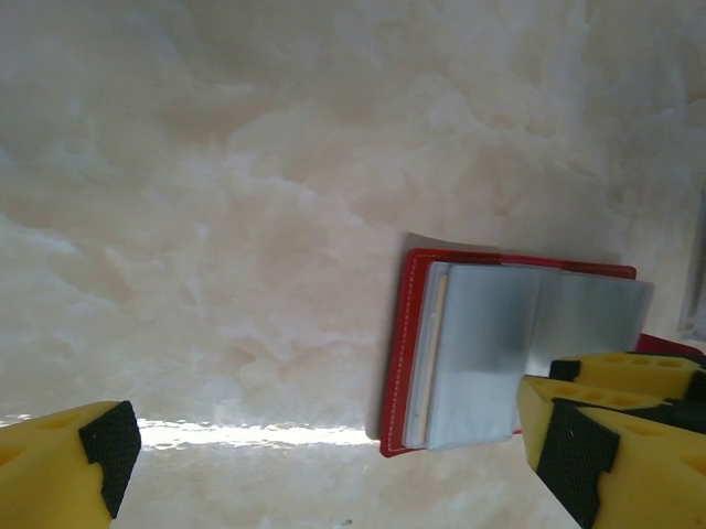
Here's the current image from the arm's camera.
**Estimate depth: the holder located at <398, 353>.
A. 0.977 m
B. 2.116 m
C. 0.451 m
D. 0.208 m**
D. 0.208 m

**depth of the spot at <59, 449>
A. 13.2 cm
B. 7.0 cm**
B. 7.0 cm

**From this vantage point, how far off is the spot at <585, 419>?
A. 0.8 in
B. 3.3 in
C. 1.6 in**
B. 3.3 in

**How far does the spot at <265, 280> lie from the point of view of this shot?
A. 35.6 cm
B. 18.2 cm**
B. 18.2 cm

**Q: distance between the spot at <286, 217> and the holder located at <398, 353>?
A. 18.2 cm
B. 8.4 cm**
B. 8.4 cm

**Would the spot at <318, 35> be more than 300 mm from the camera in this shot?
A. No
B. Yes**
A. No

